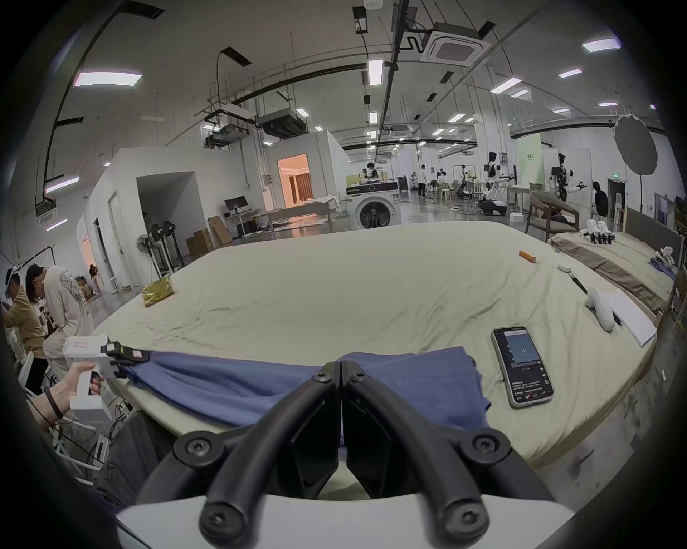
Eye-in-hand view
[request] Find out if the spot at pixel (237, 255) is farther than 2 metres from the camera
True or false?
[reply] False.
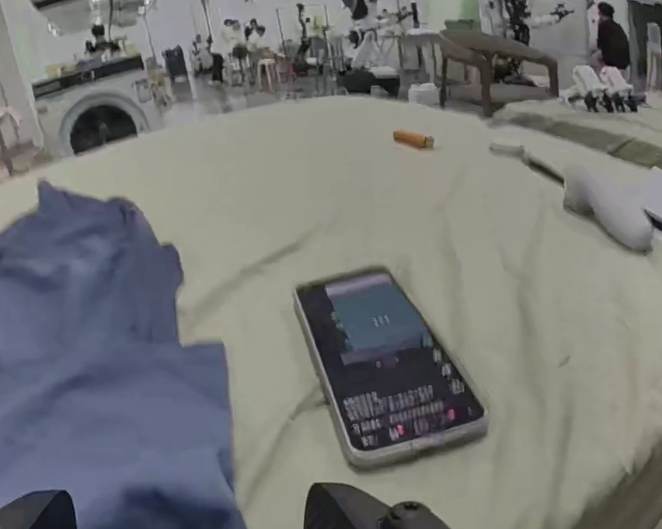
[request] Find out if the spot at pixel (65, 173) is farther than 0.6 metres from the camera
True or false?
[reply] True.
